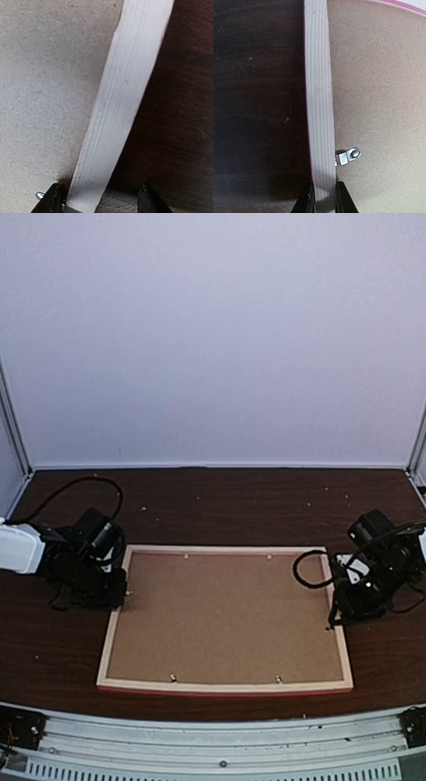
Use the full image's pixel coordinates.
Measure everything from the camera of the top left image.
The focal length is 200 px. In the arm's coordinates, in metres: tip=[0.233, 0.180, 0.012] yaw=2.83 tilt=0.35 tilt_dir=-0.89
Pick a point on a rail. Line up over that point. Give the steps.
Rail: at (133, 63)
Spot straight below the gripper: (100, 194)
Error right in the picture: about 0.015 m
Error up in the picture: about 0.066 m
Picture right, in the arm's axes = (cos(yaw), sin(yaw)) = (cos(2.83), sin(2.83)) = (-0.952, 0.307)
Picture up, in the arm's axes = (-sin(yaw), cos(yaw)) = (-0.307, -0.952)
Move = error right * picture right + error up * picture up = 0.015 * (-0.952, 0.307) + 0.066 * (-0.307, -0.952) = (-0.035, -0.058) m
New position = tip + move = (0.233, 0.180) + (-0.035, -0.058) = (0.198, 0.122) m
Distance to move = sqrt((-0.035)^2 + (-0.058)^2) = 0.068 m
Lined up already (within 0.02 m)? 0.068 >= 0.02, so no
